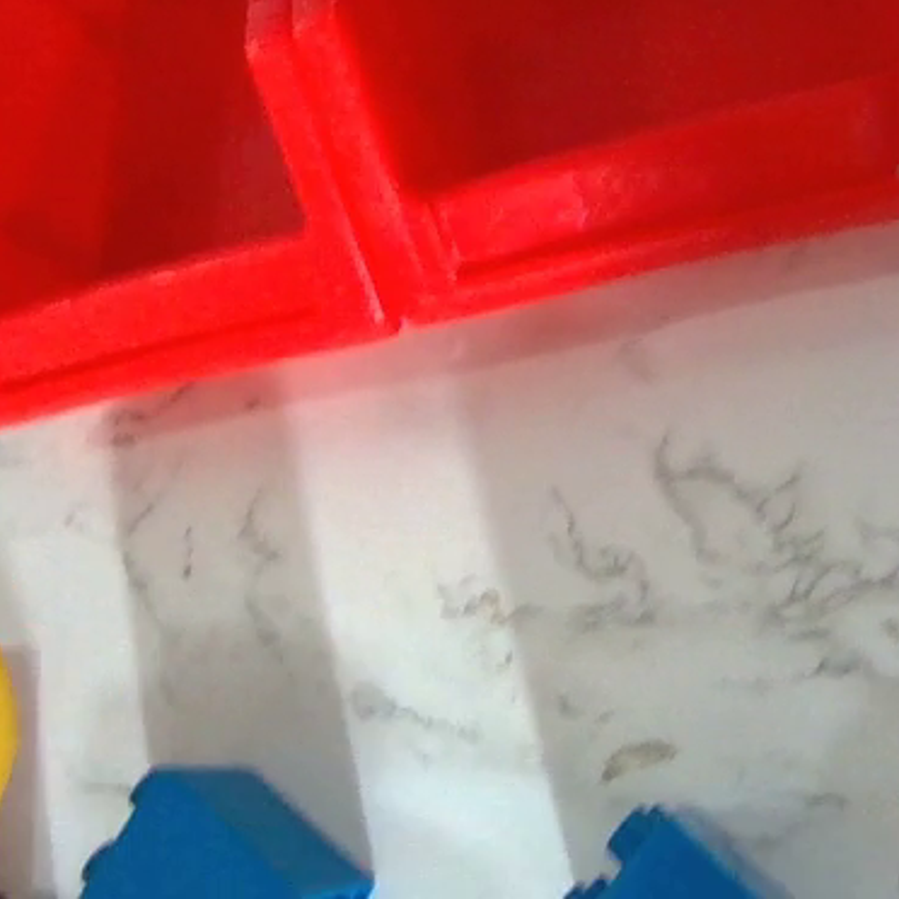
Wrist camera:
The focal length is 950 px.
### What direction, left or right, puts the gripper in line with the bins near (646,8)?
right

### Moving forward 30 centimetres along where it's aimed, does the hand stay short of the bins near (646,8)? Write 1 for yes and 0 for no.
0

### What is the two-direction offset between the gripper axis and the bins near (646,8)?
right 4.3 centimetres, then up 4.3 centimetres

